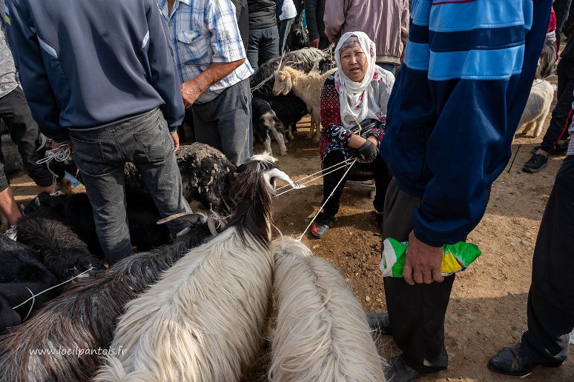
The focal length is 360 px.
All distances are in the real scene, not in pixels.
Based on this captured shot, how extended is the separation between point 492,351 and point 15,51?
3441 millimetres

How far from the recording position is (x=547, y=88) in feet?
16.3

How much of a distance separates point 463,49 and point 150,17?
1.84m

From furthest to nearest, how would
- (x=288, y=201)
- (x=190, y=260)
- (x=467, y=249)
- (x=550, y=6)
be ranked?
(x=288, y=201), (x=190, y=260), (x=467, y=249), (x=550, y=6)

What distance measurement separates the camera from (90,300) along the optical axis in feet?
6.18

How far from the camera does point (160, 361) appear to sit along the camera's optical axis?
1.49 meters

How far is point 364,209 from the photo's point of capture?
3.99 meters

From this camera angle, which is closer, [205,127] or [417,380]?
[417,380]

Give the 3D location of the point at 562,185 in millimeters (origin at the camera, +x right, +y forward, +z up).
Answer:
(1379, 1816, 28)

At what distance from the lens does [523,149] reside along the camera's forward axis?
199 inches

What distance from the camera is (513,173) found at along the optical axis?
14.8 feet

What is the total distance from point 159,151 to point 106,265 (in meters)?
1.52

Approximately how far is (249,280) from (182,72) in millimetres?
2091

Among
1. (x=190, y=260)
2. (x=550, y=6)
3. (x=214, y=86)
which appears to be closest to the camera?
(x=550, y=6)

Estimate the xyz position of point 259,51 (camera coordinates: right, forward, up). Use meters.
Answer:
(-0.44, 5.91, 2.28)

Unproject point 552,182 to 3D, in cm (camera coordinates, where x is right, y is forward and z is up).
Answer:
(315, 430, 10)

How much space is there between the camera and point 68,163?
3822 millimetres

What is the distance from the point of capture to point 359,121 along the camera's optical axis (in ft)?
11.3

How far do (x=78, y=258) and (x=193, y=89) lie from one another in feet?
5.01

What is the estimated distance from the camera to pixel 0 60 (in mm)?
3107

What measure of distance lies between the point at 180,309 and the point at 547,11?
1.82m

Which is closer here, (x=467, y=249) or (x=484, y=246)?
(x=467, y=249)
